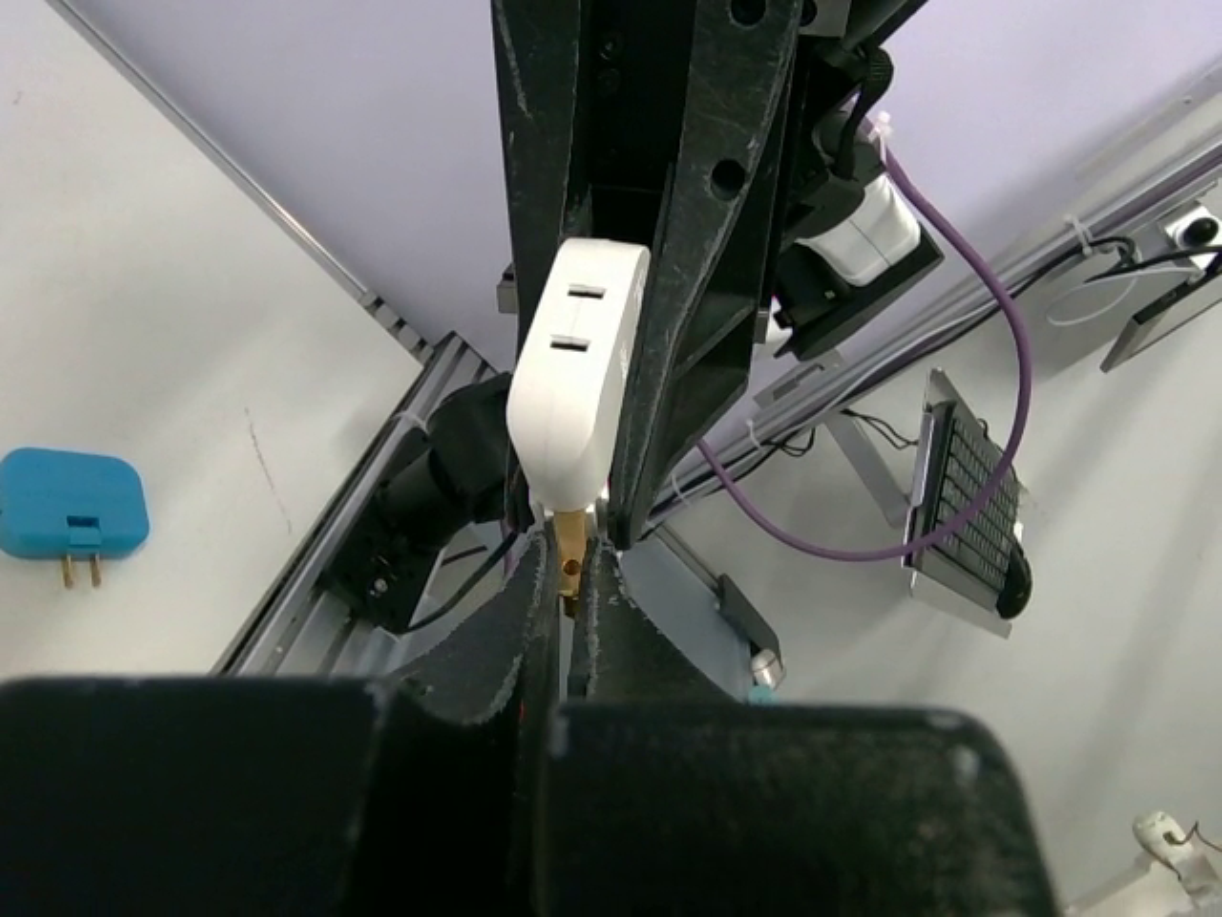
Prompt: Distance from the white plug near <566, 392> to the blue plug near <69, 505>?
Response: 35.9 cm

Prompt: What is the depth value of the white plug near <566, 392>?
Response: 13.4 cm

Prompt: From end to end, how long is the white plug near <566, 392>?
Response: 5.5 cm

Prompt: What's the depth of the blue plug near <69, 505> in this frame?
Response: 37.4 cm

